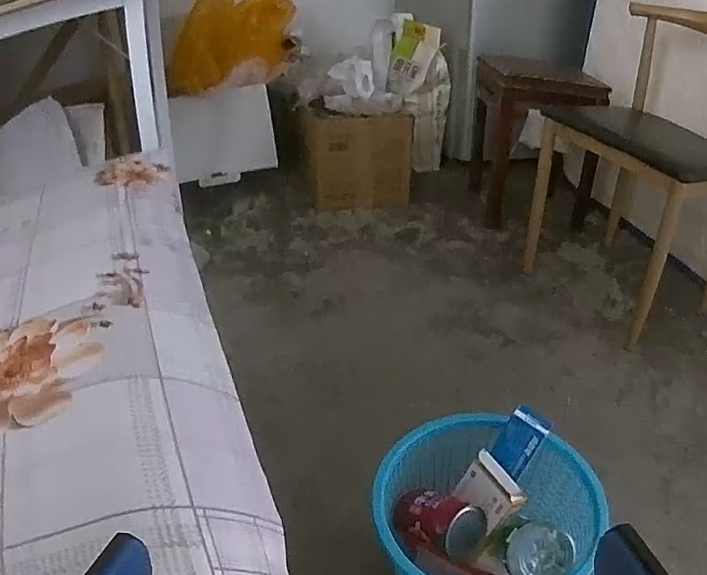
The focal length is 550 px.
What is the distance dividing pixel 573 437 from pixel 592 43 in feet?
4.469

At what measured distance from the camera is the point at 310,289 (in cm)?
126.2

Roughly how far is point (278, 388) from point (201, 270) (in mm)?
486

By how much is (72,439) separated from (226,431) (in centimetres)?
8.7

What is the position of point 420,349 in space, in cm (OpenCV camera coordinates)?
(13.2, 12.2, 107.7)

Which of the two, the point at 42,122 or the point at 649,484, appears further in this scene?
the point at 42,122

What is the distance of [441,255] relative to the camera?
1397 millimetres

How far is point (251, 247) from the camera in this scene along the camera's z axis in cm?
143.8

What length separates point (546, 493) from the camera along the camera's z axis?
604 millimetres

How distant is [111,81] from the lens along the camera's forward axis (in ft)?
4.664

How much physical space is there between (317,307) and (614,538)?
1.115 metres

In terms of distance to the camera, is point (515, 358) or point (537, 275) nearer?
point (515, 358)

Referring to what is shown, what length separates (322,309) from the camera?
3.936 feet

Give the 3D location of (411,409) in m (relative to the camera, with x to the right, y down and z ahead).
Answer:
(0.101, 0.212, 0.940)

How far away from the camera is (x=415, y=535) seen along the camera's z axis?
0.549 meters

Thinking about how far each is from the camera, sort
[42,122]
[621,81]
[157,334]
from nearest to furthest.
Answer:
1. [157,334]
2. [42,122]
3. [621,81]

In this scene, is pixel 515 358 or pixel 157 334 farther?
pixel 515 358

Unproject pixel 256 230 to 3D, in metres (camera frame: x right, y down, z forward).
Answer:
(-0.269, -0.163, 1.520)

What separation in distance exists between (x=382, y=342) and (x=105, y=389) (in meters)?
0.835

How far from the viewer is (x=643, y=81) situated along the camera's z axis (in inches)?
47.58

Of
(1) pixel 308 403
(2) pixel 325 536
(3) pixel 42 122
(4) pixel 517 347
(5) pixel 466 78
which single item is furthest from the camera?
(5) pixel 466 78

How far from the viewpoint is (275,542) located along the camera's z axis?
0.793ft

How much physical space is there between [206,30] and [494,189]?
40.06 inches
